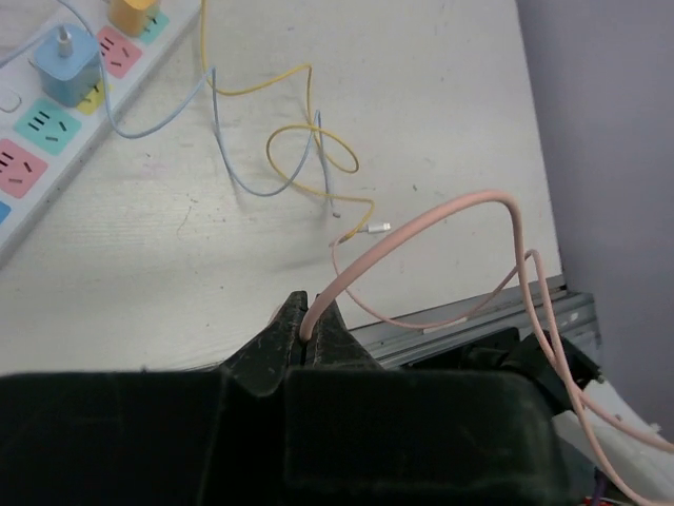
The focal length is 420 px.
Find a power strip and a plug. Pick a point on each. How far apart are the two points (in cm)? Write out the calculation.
Power strip: pixel (47, 139), depth ≈ 31.7 cm
Plug: pixel (66, 58), depth ≈ 29.0 cm
Offset in the image plane ≈ 5.9 cm
Depth offset = 31.7 − 29.0 = 2.7 cm
Distance = √(offset in the image plane² + depth offset²) = √(5.9² + 2.7²) = 6.5 cm
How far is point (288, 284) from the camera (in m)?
0.433
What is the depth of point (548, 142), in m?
0.665
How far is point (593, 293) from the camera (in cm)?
66.7
